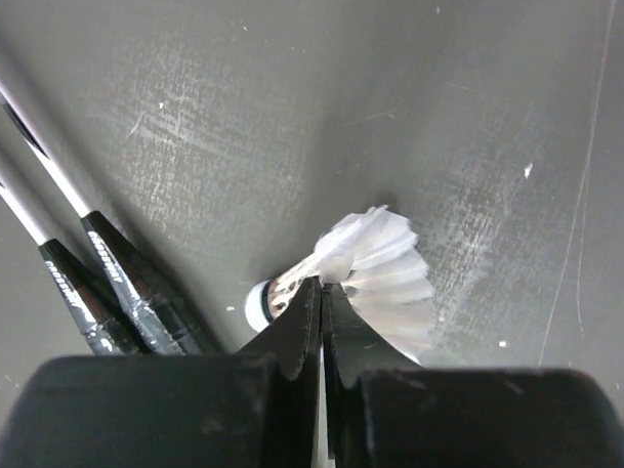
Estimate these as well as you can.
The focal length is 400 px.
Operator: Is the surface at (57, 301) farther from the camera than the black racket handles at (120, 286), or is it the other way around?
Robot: The surface at (57, 301)
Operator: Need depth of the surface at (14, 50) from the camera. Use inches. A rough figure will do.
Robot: 7 inches
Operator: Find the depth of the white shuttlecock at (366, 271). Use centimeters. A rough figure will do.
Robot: 18 centimeters
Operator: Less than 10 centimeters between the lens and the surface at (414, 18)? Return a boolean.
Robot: False
